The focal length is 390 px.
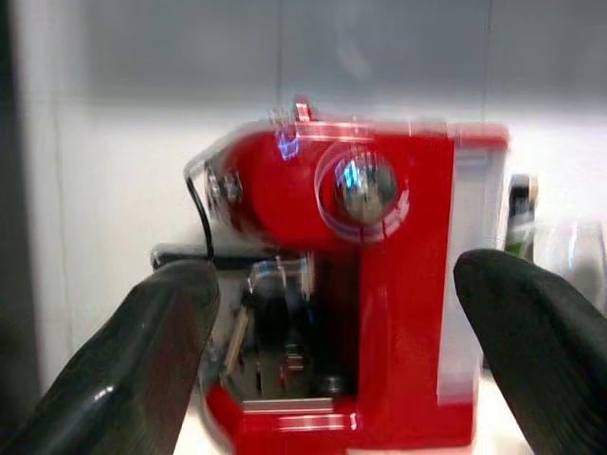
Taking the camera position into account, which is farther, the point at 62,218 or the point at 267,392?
the point at 62,218

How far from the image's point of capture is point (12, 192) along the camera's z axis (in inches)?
16.87

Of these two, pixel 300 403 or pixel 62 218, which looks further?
pixel 62 218

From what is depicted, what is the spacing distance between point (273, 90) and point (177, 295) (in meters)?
0.448

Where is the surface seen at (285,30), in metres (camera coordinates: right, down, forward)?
(-0.028, -0.246, 0.477)

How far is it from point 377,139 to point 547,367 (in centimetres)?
23.2

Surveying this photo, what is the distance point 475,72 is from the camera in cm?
52.6

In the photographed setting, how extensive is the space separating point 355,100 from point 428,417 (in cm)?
37.4

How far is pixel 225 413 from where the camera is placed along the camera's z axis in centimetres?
31.9

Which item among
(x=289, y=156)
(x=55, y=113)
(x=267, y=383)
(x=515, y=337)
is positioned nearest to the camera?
(x=515, y=337)

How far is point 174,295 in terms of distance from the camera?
74 mm

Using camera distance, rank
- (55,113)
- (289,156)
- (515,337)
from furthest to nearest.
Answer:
(55,113) → (289,156) → (515,337)

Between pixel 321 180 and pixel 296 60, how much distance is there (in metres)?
0.278

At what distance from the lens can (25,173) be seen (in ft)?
1.450

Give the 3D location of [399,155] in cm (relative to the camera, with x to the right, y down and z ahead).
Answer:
(6.7, -5.4, 28.4)

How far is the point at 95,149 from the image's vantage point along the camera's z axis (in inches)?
17.97

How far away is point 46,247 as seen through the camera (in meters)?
0.456

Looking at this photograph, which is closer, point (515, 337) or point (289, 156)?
point (515, 337)

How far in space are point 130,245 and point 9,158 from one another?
158mm

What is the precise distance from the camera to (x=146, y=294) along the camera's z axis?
0.073 metres

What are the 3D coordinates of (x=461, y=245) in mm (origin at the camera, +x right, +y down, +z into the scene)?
(122, 14, 307)

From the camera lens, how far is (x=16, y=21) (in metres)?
0.424

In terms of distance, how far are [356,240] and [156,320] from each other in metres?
0.226
